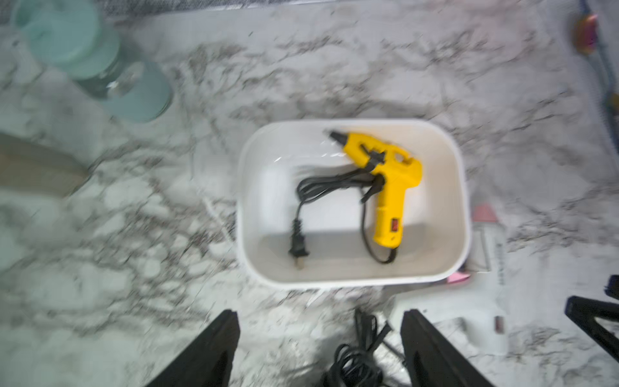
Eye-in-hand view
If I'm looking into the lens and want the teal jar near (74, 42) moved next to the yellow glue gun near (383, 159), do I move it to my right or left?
left
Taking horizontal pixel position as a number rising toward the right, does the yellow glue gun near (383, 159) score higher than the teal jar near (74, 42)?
yes
